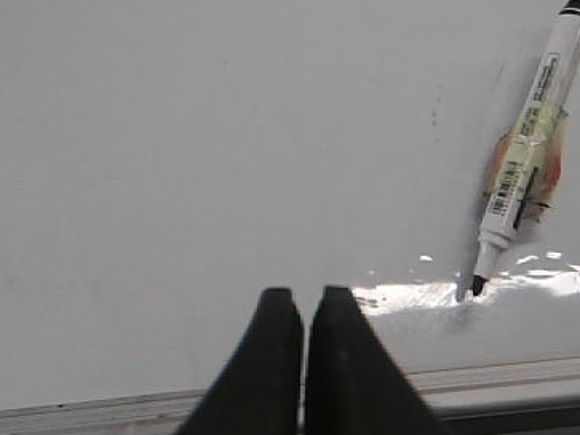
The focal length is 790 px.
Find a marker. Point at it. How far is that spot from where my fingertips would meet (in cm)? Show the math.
Where the fingertips would meet: at (303, 344), depth ≈ 11.6 cm
Marker: at (523, 160), depth ≈ 33.2 cm
Forward = object depth - fingertip depth = 33.2 - 11.6 = 21.6 cm
Right of the fingertips ≈ 9.2 cm
Down from the fingertips ≈ -1.6 cm
Straight-line distance = √(forward² + right² + down²) = √(21.6² + 9.2² + (-1.6)²) = 23.5 cm
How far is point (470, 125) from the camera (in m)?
0.360
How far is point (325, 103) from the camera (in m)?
0.360
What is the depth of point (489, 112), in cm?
36.2
